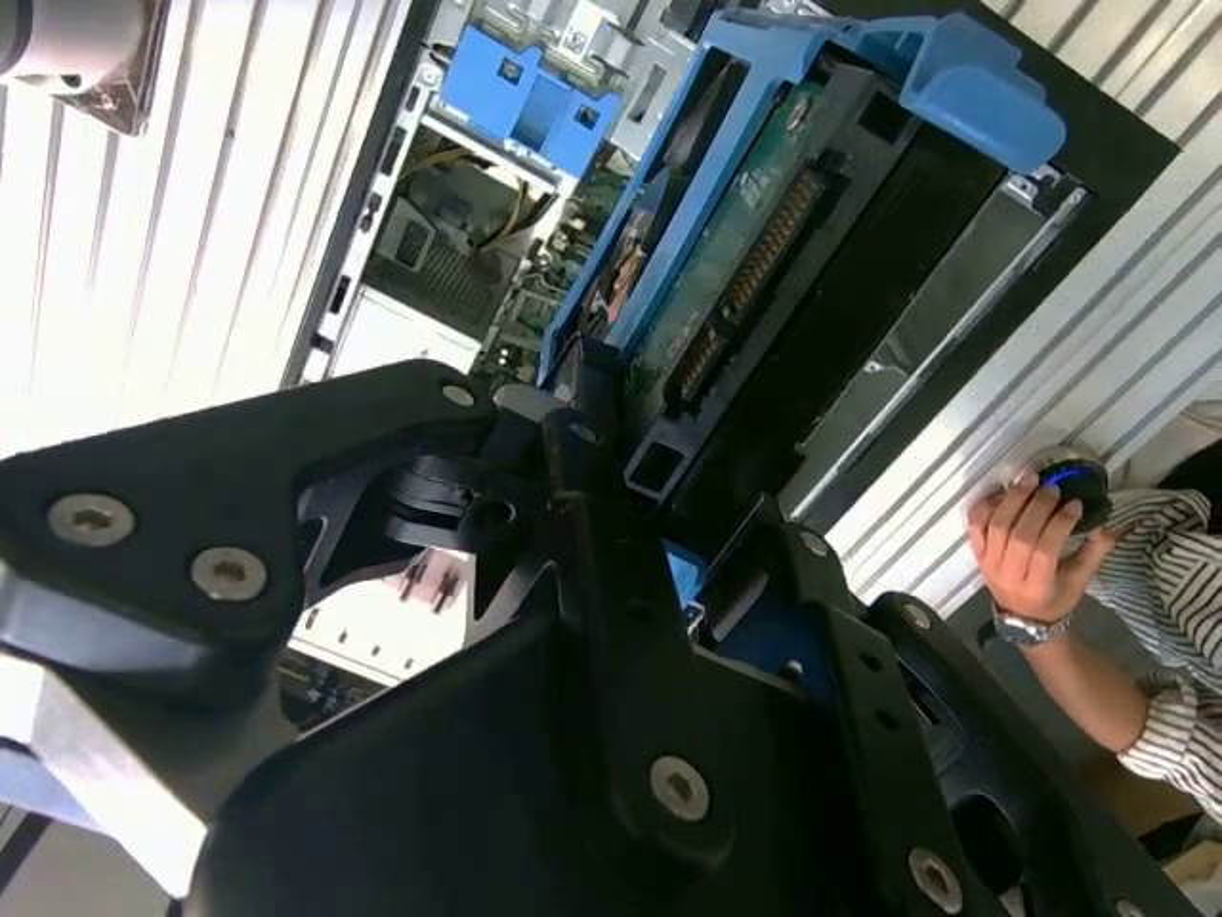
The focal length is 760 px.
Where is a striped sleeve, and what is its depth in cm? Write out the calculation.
Position in the image: (1177, 749)
Edge pixels: (1171, 784), (1205, 691)
Size in pixels = √((1205 - 1171)² + (784 - 691)²) = 99 px
Actual size ≈ 11.1 cm
Distance from the camera = focal length · actual size / size in pixels = 760 · 11.1 / 99 = 85.2 cm
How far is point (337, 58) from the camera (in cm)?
52.8
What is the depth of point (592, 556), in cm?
9.0
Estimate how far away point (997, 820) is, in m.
0.10
